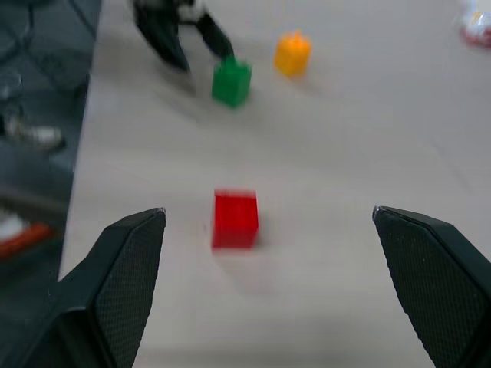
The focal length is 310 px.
[request] Teleop here, how wide is the red cube so I can set the jaws, in mm? No need to be exact.
[reply] Probably around 30 millimeters.
[request] Tell me the actual length of the red cube. (Unit: mm) No need to be exact.
[reply] 43 millimeters.
